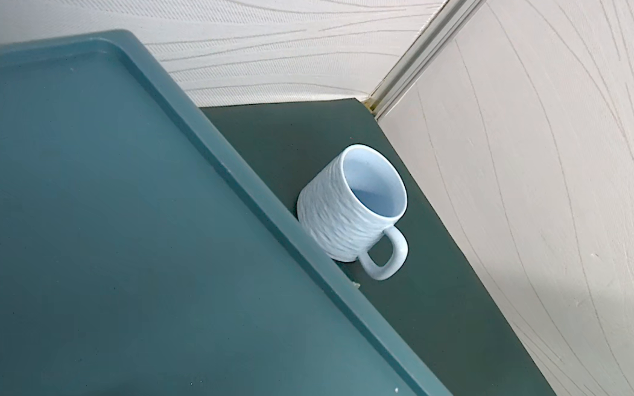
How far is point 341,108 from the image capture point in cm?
62.3

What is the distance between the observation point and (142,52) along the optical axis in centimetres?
16.1

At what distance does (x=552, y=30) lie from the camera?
509 millimetres

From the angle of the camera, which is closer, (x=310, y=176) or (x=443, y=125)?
(x=310, y=176)

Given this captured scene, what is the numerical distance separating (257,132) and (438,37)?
307mm

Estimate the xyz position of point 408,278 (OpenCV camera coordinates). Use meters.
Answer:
(0.119, 0.098, 0.507)

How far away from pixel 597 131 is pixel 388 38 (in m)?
0.31

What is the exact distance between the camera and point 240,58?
1.563 ft

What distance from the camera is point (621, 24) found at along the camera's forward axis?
1.486 ft

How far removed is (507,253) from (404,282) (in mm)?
219

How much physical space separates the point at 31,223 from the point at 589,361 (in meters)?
0.69

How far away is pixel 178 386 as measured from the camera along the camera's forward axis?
112mm

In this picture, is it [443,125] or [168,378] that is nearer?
[168,378]

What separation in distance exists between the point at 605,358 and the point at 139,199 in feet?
2.17

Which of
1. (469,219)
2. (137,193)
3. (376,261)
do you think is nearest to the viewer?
(137,193)

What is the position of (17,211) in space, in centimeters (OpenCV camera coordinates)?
(-7.2, 0.4, 11.9)

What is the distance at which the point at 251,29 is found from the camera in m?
0.45

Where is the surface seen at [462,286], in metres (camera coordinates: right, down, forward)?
(0.215, 0.122, 0.561)

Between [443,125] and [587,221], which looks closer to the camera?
[587,221]

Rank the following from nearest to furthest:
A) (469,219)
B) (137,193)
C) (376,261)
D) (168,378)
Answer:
(168,378) → (137,193) → (376,261) → (469,219)

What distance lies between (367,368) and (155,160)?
9.5cm

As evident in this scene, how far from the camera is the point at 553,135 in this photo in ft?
1.73

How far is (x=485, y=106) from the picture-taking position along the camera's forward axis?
0.59m
